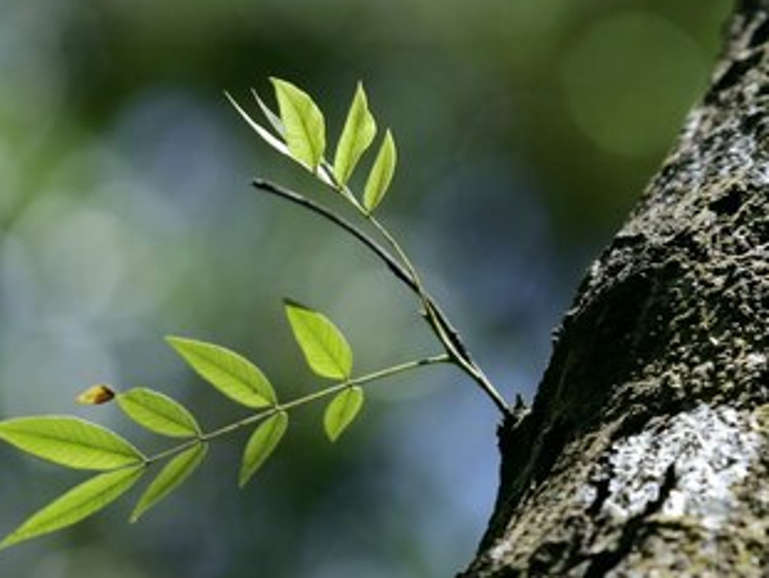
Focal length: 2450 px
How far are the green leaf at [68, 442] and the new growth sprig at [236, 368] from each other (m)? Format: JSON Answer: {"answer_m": 0.047}
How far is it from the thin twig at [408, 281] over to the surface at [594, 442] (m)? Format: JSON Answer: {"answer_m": 0.134}
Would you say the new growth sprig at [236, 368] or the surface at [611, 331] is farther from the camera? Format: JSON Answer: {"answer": "new growth sprig at [236, 368]"}
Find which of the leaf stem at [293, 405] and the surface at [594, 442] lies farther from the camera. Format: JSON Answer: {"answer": "leaf stem at [293, 405]"}
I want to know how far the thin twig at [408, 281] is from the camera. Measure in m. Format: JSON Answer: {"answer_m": 0.623}
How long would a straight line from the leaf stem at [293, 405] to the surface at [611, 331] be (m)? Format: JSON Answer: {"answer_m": 0.126}
